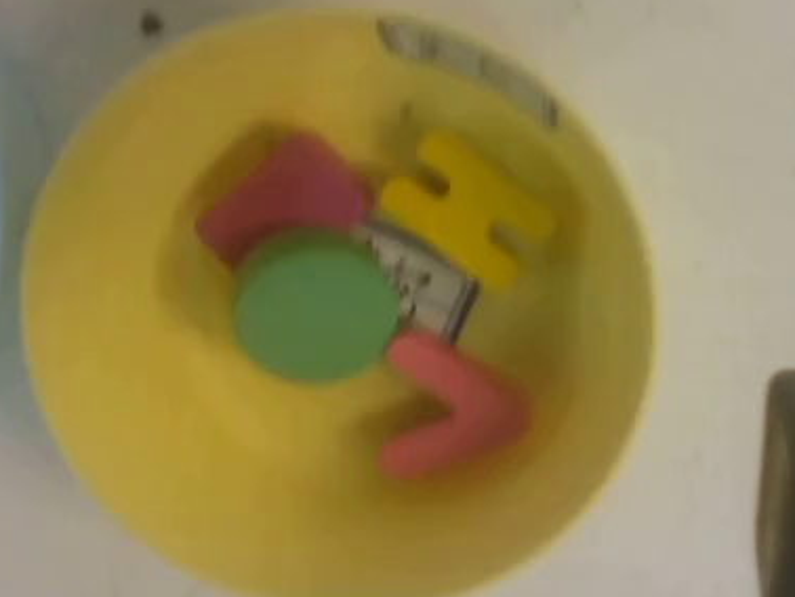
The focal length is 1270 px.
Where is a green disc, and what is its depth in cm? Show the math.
Location: (314, 303)
Opposite edges: (234, 306), (398, 306)
Size in the image = 398 - 234 = 164 px
Real size ≈ 3.3 cm
Distance from the camera = focal length * real size / size in the image = 1270 * 3.3 / 164 = 25.6 cm
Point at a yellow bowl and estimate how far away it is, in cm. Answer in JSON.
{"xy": [240, 471], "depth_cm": 26.8}
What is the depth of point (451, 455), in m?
0.268
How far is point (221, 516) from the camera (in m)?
0.253
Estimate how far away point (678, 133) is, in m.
0.276
